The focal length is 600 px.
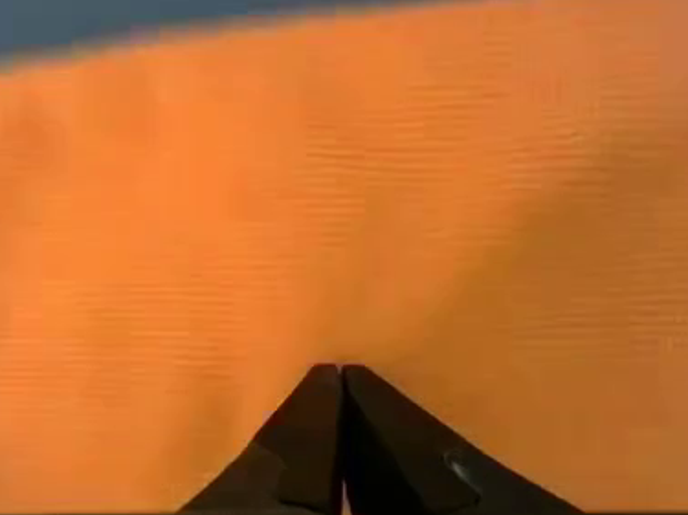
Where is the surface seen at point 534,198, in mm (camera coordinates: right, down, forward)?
(40, -12, 133)

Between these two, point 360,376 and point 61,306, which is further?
point 61,306

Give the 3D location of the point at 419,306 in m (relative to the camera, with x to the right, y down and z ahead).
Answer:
(0.016, 0.011, 0.136)

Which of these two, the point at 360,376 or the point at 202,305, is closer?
the point at 360,376

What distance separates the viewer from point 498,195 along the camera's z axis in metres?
0.133

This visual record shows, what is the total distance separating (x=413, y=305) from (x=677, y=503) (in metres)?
0.067

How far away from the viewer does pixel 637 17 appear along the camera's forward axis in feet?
0.430

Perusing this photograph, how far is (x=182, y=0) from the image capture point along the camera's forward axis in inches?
5.66

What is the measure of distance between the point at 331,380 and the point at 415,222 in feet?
0.166

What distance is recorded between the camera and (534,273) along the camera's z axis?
0.133 metres

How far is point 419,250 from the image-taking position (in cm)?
13.5

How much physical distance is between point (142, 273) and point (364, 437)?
0.263ft

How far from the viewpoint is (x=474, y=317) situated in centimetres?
13.5

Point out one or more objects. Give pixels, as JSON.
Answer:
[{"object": "strip", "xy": [167, 231]}]

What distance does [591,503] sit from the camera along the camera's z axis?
0.125 m

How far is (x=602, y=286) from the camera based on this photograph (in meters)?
0.131

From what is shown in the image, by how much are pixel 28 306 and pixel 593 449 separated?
0.134 m
